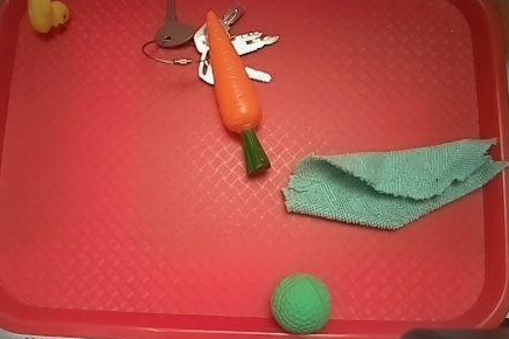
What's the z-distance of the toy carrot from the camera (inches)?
11.0
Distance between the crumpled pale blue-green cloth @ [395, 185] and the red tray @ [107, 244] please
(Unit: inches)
8.6
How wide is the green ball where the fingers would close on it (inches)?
1.6
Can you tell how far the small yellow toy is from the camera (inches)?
11.6
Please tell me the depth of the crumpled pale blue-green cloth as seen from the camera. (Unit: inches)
11.0
